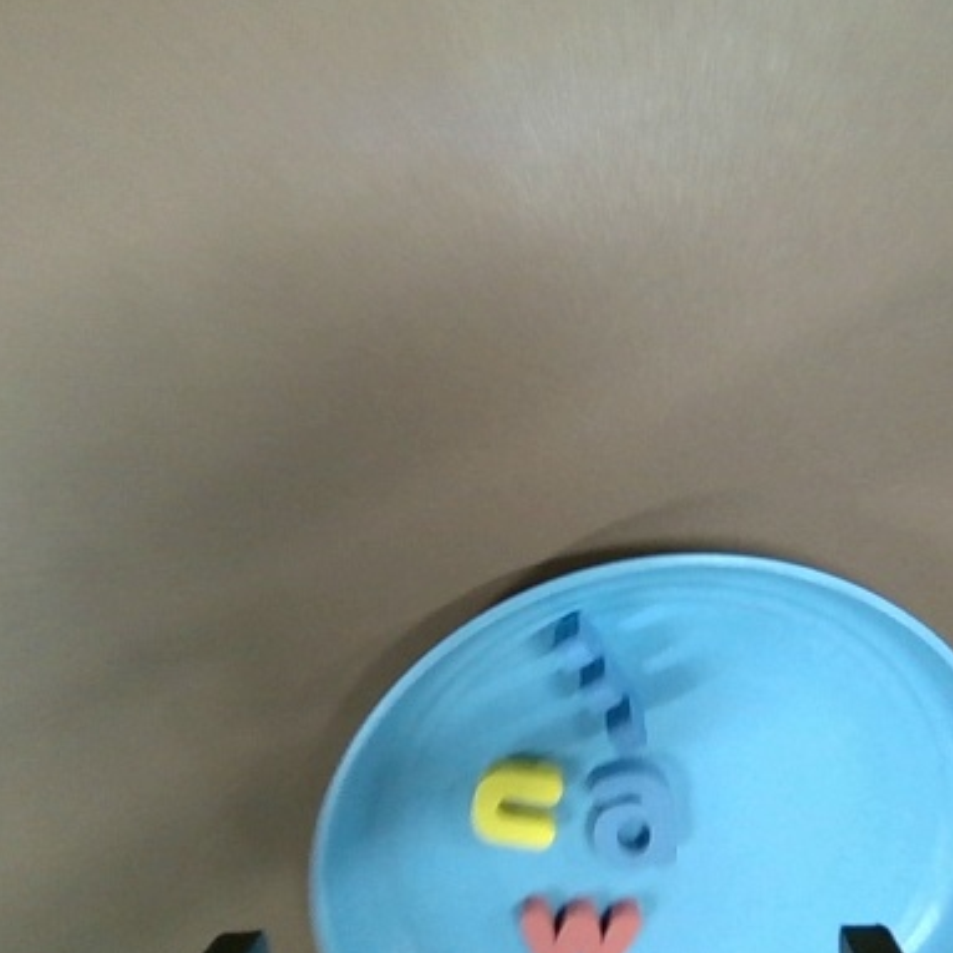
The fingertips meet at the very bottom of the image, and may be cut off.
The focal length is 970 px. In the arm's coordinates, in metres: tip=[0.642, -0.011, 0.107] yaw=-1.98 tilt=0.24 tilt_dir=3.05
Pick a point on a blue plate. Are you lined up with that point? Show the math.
Blue plate: at (829, 755)
Where the gripper would land: (549, 682)
Error right in the image ≈ 0.080 m
Error up in the image ≈ -0.029 m
Image right, in the arm's axes = (cos(yaw), sin(yaw)) = (cos(-1.98), sin(-1.98)) = (-0.398, -0.917)
Image up, in the arm's axes = (-sin(yaw), cos(yaw)) = (0.917, -0.398)
Move = error right × image right + error up × image up = 0.080 × (-0.398, -0.917) + (-0.029) × (0.917, -0.398) = (-0.058, -0.062) m
Goal = tip + move = (0.642, -0.011) + (-0.058, -0.062) = (0.584, -0.073) m
Distance to move = √((-0.058)² + (-0.062)²) = 0.085 m
Lined up (within 0.02 m)? 0.085 ≥ 0.02, so no
